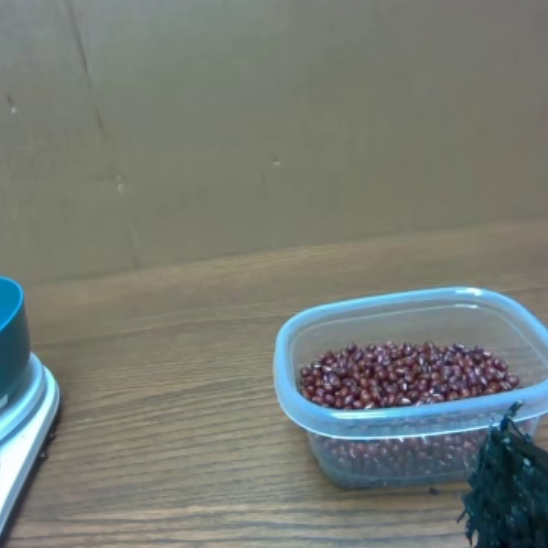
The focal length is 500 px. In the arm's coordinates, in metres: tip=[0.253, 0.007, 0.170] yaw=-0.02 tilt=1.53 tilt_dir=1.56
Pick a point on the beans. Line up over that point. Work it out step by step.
Beans: pixel (404, 375)
Spot straight below the gripper: below the picture
Error right in the picture: about 0.081 m
Error up in the picture: about 0.181 m
Picture right, in the arm's axes = (cos(yaw), sin(yaw)) = (cos(-0.02), sin(-0.02)) = (1.000, -0.020)
Picture up, in the arm's axes = (-sin(yaw), cos(yaw)) = (0.020, 1.000)
Move = error right * picture right + error up * picture up = 0.081 * (1.000, -0.020) + 0.181 * (0.020, 1.000) = (0.085, 0.179) m
Target = tip + move = (0.253, 0.007) + (0.085, 0.179) = (0.338, 0.186) m
Distance to move = sqrt(0.085^2 + 0.179^2) = 0.198 m
Lined up before the move (within 0.02 m)? 0.198 >= 0.02, so no
